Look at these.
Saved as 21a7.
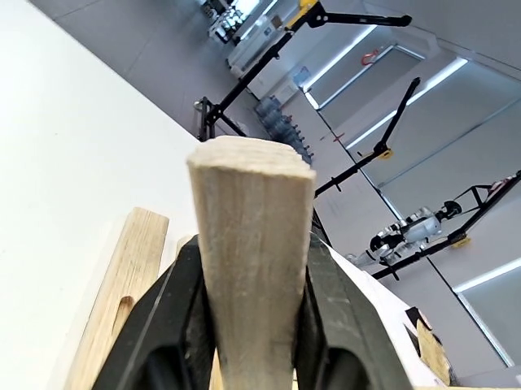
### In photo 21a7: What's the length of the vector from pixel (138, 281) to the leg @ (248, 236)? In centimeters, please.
Approx. 17.2 cm

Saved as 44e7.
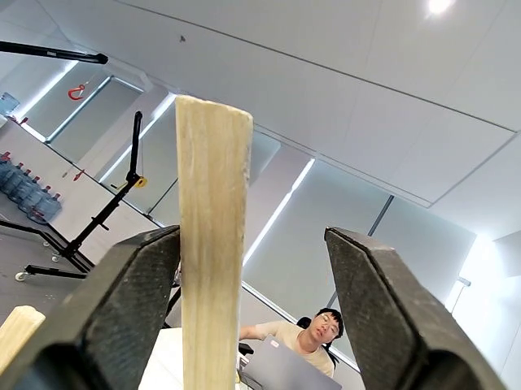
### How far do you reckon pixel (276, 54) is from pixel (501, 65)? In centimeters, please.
Approx. 131.2 cm

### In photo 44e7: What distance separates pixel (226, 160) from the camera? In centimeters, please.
Approx. 8.4 cm

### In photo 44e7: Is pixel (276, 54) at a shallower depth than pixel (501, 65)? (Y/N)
N

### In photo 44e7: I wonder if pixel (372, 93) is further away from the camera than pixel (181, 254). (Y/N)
Y

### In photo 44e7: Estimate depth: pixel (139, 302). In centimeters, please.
Approx. 6.8 cm

